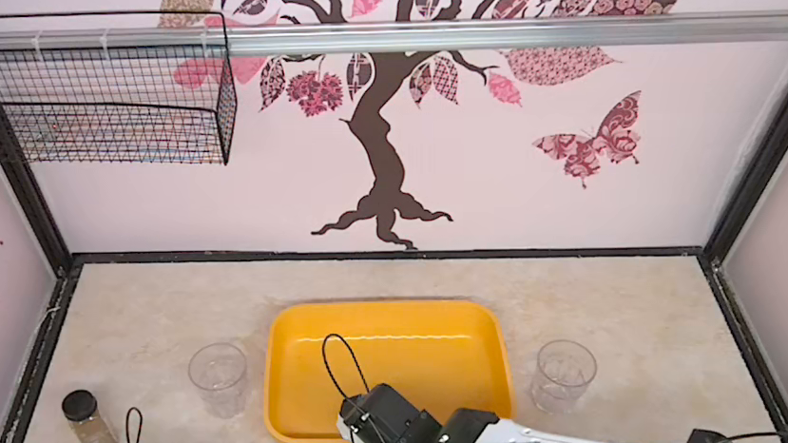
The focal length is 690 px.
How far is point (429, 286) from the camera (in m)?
1.200
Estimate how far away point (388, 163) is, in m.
1.149
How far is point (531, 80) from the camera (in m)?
1.035
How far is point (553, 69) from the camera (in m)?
1.022
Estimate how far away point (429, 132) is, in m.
1.102
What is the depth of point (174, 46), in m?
0.922
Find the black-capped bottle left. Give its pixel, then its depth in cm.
(93, 433), 94.0 cm
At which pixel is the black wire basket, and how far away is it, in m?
(175, 106), 0.817 m
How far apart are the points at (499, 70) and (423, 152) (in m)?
0.180
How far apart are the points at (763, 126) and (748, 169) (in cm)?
7.2
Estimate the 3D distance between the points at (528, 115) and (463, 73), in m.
0.132
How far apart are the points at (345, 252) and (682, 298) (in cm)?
59.3
